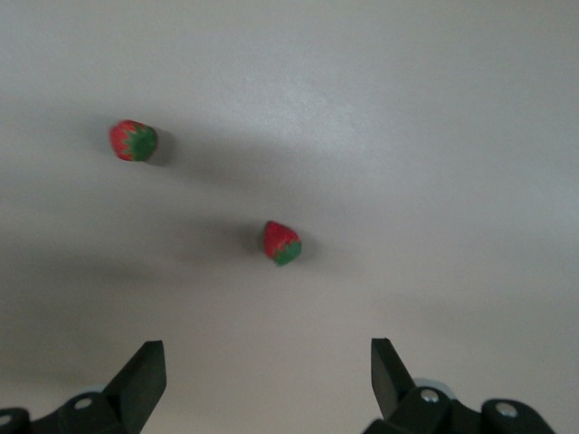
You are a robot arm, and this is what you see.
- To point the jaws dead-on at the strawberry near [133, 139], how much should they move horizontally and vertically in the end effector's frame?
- 10.7 cm to the left, then 10.7 cm up
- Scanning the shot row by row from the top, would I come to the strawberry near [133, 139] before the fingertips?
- yes
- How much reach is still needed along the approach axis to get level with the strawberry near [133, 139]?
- around 11.2 cm
